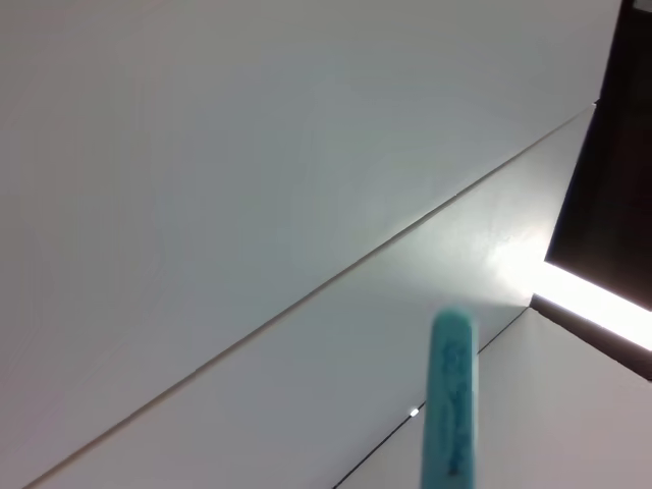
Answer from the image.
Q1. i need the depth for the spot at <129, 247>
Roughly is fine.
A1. Roughly 40 cm from the viewpoint.

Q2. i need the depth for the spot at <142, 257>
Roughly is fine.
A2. Roughly 41 cm from the viewpoint.

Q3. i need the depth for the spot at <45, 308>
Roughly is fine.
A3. Roughly 37 cm from the viewpoint.

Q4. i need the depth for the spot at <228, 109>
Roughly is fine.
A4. Roughly 40 cm from the viewpoint.

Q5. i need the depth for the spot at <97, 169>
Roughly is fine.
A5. Roughly 35 cm from the viewpoint.

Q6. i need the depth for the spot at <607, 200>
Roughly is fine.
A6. Roughly 224 cm from the viewpoint.

